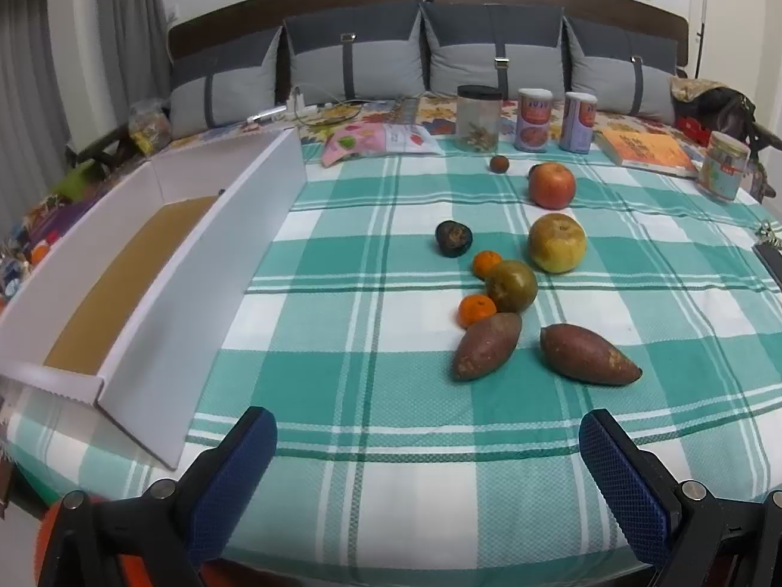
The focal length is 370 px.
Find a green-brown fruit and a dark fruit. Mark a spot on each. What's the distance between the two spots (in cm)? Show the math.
Green-brown fruit: at (511, 286), depth: about 31.1 cm
Dark fruit: at (453, 238), depth: about 38.9 cm
Difference in the image plane: about 7.1 cm
Depth difference = 38.9 - 31.1 = 7.8 cm
Distance = sqrt(difference in the image plane^2 + depth difference^2) = sqrt(7.1^2 + 7.8^2) = 10.5 cm
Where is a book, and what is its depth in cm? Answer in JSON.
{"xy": [645, 151], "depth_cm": 61.8}
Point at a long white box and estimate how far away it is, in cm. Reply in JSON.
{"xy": [151, 263], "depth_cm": 41.5}
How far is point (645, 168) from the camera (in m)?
0.596
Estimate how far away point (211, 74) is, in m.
1.137
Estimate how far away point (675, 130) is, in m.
1.184
